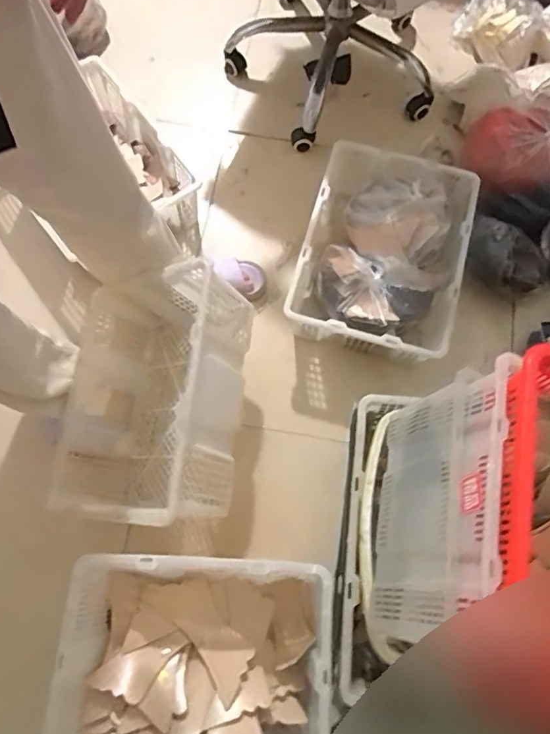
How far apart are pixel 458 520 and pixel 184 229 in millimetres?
980

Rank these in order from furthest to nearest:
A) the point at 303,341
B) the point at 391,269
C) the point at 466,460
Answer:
1. the point at 303,341
2. the point at 391,269
3. the point at 466,460

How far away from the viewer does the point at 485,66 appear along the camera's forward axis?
4.688 ft

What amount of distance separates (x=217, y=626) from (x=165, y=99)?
133.8cm

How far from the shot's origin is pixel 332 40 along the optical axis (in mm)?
1344

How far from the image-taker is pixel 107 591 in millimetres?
889

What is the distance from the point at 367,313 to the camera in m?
1.118

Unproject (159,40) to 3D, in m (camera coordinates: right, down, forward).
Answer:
(-0.329, -0.934, 1.491)

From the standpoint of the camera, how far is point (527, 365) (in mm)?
646

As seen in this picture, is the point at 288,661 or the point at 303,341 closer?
the point at 288,661

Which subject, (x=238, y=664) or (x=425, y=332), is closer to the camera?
(x=238, y=664)

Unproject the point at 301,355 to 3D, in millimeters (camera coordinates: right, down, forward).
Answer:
(64, -28, 1250)

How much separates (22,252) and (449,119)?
3.934 feet

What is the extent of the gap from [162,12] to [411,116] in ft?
2.559

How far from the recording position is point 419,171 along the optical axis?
1238mm

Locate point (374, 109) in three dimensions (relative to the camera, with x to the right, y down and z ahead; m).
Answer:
(0.297, -0.767, 1.539)

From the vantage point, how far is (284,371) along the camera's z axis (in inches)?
48.83

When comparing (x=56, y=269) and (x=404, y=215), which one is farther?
(x=56, y=269)

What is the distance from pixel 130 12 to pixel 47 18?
1121 millimetres

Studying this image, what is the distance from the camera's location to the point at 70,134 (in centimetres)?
64.7

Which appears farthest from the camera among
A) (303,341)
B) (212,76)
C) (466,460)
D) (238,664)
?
(212,76)

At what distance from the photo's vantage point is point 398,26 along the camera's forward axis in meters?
1.543

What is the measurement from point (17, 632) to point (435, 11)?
200.5cm
